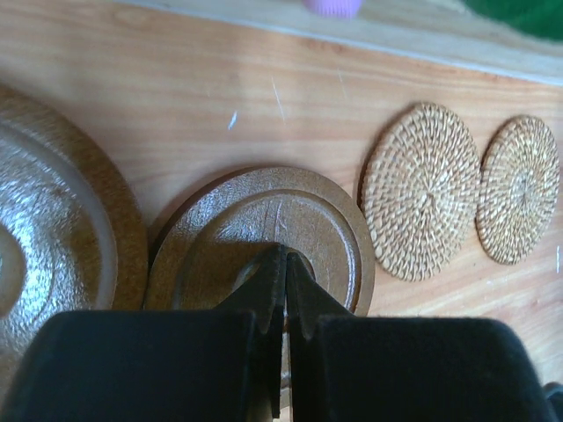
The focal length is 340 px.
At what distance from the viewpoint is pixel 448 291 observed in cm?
22.6

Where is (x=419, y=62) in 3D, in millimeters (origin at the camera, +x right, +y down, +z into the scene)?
(71, -81, 183)

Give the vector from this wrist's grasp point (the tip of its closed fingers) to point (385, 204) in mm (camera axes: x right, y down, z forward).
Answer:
(51, -23, 26)

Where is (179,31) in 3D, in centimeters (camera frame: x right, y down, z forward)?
(-3.8, -6.5, 12.2)

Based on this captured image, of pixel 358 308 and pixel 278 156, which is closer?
pixel 278 156

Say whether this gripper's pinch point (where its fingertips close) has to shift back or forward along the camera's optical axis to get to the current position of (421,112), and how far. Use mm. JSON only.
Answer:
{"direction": "forward", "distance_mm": 32}

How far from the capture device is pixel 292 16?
0.408 feet

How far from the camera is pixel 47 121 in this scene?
0.321ft

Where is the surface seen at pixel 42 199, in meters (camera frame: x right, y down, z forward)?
(-0.072, -0.004, 0.100)

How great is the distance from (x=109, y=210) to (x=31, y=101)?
0.04m

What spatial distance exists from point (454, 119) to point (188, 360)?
206 millimetres

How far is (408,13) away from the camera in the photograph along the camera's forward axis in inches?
4.78

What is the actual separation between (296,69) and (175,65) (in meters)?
0.05

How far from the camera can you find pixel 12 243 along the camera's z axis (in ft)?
0.32

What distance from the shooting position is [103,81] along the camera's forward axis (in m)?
0.11

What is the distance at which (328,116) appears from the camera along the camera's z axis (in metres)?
0.16

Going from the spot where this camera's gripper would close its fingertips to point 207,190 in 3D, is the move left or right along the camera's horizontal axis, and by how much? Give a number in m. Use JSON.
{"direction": "left", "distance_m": 0.029}

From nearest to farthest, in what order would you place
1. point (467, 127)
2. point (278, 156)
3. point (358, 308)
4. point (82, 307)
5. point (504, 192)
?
1. point (82, 307)
2. point (278, 156)
3. point (358, 308)
4. point (467, 127)
5. point (504, 192)

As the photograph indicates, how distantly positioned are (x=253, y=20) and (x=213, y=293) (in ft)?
0.34

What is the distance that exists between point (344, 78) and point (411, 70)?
46 millimetres

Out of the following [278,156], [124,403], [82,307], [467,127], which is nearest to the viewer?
[124,403]

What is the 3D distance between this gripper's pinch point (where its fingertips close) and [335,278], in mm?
29

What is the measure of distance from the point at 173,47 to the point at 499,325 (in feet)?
0.42

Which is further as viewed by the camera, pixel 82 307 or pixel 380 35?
pixel 380 35

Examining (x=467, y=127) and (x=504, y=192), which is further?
(x=504, y=192)

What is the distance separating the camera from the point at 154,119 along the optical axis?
4.80 inches

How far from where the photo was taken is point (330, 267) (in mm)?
159
